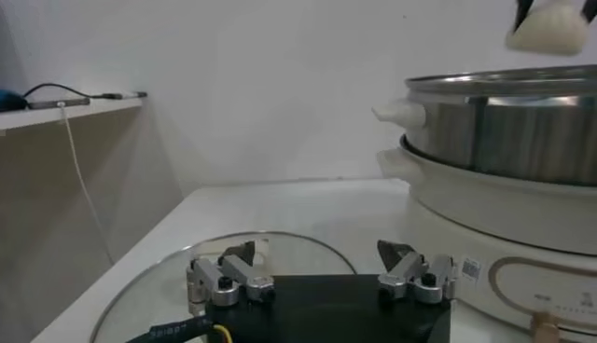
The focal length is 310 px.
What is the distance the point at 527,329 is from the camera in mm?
263

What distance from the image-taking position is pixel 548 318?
9.76 inches

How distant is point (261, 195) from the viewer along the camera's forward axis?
2.144 feet

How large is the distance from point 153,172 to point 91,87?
23.1 centimetres

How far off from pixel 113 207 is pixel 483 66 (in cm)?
90.9

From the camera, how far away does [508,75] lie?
0.430m

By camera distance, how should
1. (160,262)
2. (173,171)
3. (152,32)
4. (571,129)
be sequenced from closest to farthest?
(571,129)
(160,262)
(152,32)
(173,171)

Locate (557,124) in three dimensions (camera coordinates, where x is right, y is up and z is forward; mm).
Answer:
(183, 37, 216)

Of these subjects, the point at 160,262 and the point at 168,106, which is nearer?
the point at 160,262

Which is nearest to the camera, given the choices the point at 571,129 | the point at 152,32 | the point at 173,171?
the point at 571,129

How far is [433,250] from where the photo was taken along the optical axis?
0.316m

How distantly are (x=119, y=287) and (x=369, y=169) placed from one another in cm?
51.7

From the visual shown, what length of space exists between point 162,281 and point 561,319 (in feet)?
1.356

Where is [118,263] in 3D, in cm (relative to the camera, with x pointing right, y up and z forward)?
(-26.1, -12.6, 44.4)

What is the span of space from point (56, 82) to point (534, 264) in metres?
0.912

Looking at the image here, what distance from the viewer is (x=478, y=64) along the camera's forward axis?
0.599m

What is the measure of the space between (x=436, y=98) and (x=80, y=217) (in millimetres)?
894

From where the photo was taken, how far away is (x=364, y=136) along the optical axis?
26.35 inches

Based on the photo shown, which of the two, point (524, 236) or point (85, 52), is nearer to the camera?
point (524, 236)

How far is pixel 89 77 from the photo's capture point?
683 millimetres

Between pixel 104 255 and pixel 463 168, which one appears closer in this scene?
pixel 463 168

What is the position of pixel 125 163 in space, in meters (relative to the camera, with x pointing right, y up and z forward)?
(-0.420, 0.032, 0.743)

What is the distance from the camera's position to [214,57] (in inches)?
25.38
